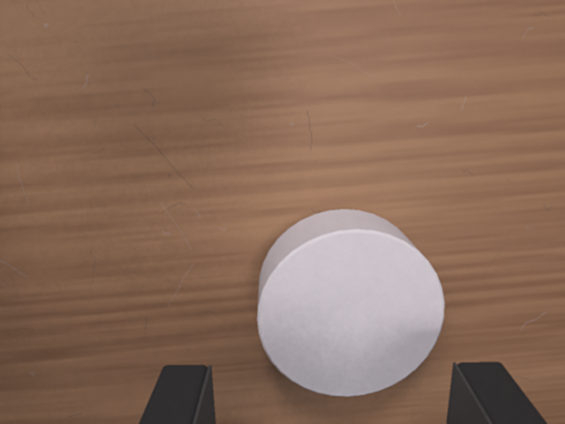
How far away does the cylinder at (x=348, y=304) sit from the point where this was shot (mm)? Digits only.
129
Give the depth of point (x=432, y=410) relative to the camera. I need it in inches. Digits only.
6.6
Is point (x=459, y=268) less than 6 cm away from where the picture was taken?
No
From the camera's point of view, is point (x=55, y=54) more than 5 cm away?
Yes
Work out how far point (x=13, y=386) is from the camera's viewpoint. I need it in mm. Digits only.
158
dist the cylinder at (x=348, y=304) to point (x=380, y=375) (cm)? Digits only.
2.8
